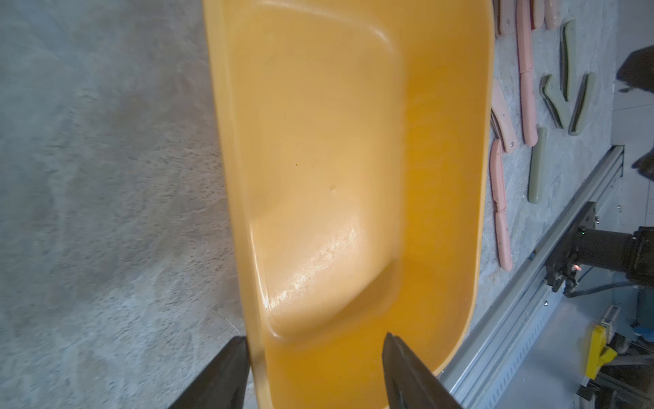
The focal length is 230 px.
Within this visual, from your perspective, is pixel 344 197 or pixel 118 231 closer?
pixel 118 231

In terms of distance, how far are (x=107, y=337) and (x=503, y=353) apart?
1.587ft

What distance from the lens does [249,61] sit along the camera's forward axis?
132 mm

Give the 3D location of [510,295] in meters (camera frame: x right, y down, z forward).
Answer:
(0.295, 0.117, 0.349)

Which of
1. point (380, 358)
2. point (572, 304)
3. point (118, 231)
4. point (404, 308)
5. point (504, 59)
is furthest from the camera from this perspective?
point (572, 304)

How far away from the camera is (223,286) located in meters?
0.144

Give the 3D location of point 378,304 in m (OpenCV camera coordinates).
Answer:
(0.052, 0.073, 0.196)

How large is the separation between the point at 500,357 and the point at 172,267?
462 mm

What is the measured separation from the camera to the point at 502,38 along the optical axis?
0.821 ft

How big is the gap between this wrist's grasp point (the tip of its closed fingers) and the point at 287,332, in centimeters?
7.8

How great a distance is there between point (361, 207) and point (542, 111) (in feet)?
1.103

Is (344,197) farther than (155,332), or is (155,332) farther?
(344,197)

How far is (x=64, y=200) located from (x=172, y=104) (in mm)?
64

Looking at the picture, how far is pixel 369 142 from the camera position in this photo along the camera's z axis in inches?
6.91

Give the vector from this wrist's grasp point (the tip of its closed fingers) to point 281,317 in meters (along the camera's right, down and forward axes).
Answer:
(-0.026, 0.018, 0.067)

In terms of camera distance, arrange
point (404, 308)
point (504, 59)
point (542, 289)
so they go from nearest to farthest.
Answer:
point (404, 308)
point (504, 59)
point (542, 289)

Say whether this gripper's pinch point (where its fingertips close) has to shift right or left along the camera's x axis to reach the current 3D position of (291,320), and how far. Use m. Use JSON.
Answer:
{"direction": "left", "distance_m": 0.019}

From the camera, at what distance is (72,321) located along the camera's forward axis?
0.111 m

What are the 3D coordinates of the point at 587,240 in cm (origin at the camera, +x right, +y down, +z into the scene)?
(47.7, 4.4, 40.4)

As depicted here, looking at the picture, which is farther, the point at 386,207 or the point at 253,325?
the point at 386,207

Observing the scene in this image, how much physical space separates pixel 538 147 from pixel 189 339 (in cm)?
44.8

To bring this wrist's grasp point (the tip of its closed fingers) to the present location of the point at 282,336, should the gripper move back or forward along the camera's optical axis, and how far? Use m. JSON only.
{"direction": "forward", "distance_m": 0.067}

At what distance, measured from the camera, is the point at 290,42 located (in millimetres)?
140

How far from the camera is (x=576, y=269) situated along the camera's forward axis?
428 mm

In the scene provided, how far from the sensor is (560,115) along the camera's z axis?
329 mm

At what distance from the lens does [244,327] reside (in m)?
0.153

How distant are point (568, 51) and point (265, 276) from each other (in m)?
0.490
